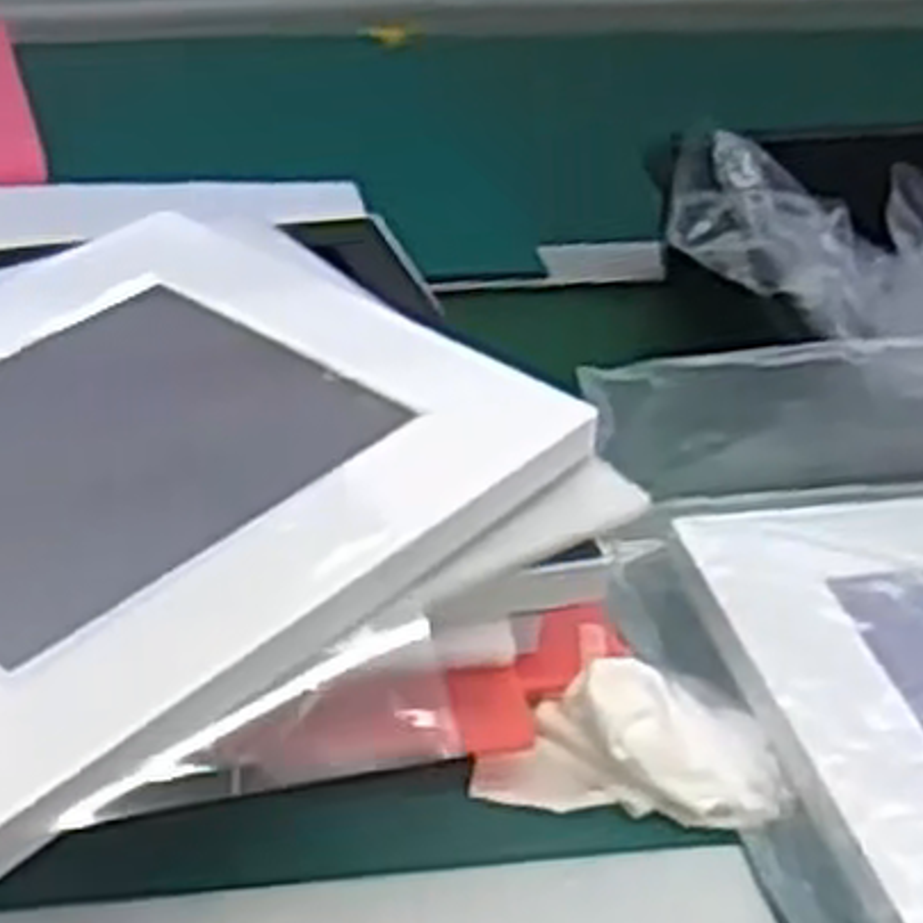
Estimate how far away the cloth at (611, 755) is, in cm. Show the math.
Edges: (479, 761), (790, 795)
Actual size ~ 12.0 cm
Apparent size = sqrt((790 - 479)**2 + (795 - 761)**2) = 313 px
Focal length ~ 1700 px
Depth = focal length * actual size / apparent size = 1700 * 12.0 / 313 = 65.2 cm
